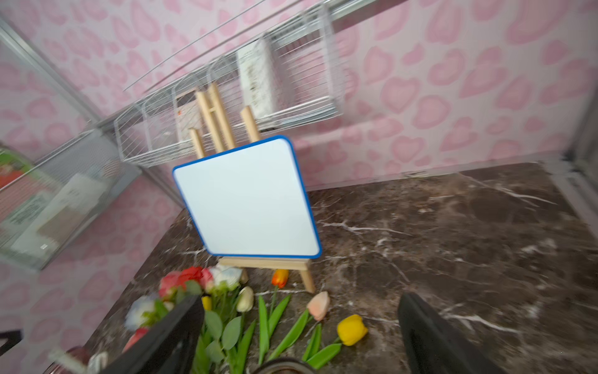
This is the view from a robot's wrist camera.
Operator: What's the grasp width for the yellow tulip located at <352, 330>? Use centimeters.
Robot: 4 centimeters
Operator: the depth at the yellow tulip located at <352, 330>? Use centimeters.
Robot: 33 centimeters
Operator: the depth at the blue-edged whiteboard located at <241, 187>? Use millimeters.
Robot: 358 millimeters
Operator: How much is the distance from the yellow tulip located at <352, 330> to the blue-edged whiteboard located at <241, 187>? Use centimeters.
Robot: 28 centimeters
